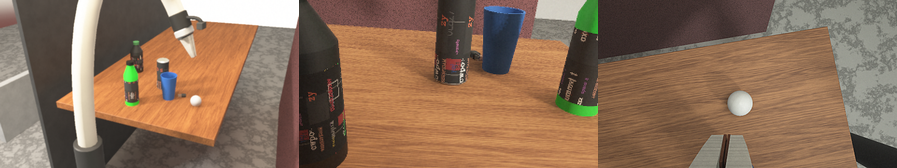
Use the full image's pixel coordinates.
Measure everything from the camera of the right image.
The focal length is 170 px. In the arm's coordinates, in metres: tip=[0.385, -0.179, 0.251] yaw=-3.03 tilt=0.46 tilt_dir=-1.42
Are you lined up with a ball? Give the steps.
Ball: pixel (739, 103)
Going straight down, the gripper lands at: (739, 114)
Offset right in the image ≈ 0.001 m
Offset up in the image ≈ 0.018 m
Image right, in the arm's axes = (cos(yaw), sin(yaw)) = (cos(-3.03), sin(-3.03)) = (-0.994, -0.111)
Image up, in the arm's axes = (-sin(yaw), cos(yaw)) = (0.111, -0.994)
Move = offset right × image right + offset up × image up = 0.001 × (-0.994, -0.111) + 0.018 × (0.111, -0.994) = (0.001, -0.018) m
New position = tip + move = (0.385, -0.179) + (0.001, -0.018) = (0.386, -0.197) m
Distance to move = √(0.001² + (-0.018)²) = 0.018 m
Lined up (within 0.02 m)? 0.018 < 0.02, so yes
